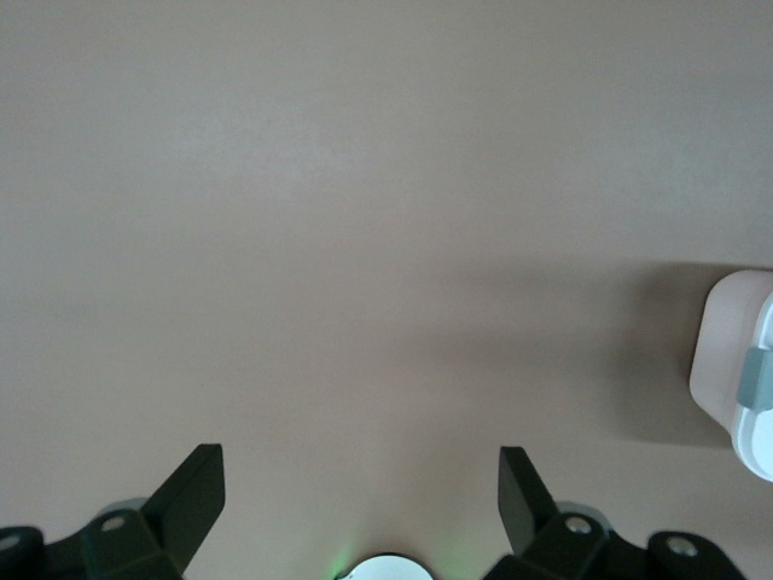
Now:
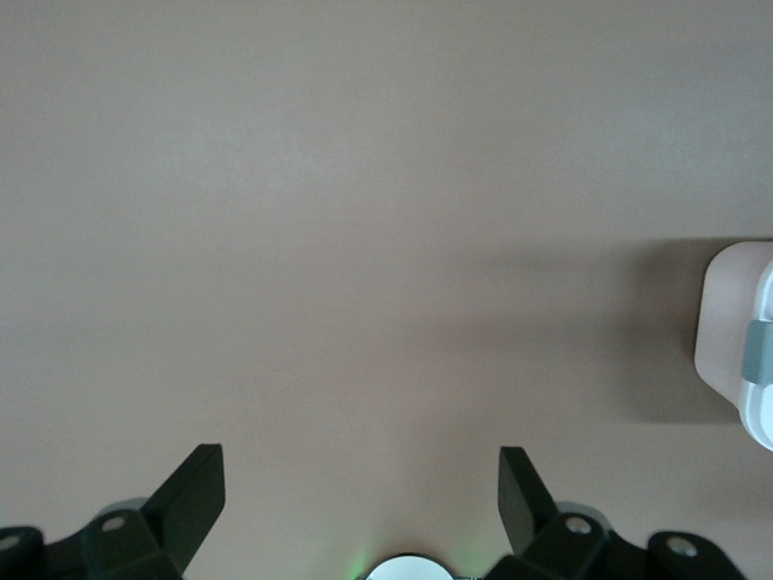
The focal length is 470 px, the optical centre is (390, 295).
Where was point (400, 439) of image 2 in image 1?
[392, 438]
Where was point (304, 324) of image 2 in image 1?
[307, 316]
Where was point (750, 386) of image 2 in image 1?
[744, 411]
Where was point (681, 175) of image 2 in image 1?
[691, 200]
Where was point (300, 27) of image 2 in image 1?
[328, 22]
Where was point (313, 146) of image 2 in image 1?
[331, 141]
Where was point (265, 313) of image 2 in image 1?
[268, 302]
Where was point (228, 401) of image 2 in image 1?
[224, 388]
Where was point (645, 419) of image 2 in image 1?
[636, 438]
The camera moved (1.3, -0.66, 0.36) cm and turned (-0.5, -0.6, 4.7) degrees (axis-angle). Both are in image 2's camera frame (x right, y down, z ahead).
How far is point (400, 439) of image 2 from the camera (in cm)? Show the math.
Same point in image 1: (392, 438)
Lens distortion: small
Without the rotation = (392, 438) rotated by (0.5, 0.6, -4.7) degrees = (408, 433)
Parallax in x = 408 - 400 = 8 px, too small to triangulate
Estimated depth ≈ 67.5 cm
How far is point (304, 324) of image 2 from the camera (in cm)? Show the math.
Same point in image 1: (307, 316)
Lens distortion: small
Without the rotation = (307, 316) rotated by (0.5, 0.6, -4.7) degrees = (314, 318)
Parallax in x = 314 - 304 = 10 px
Pixels from centre = 314 - 390 = -76 px
Depth = (focal length * move right - pixels from centre * move ahead) / parallax = (470 * 1.3 - (-76) * 0.36) / 10 = (611 - (-27.36)) / 10 = 638.36 / 10 = 63.8 cm
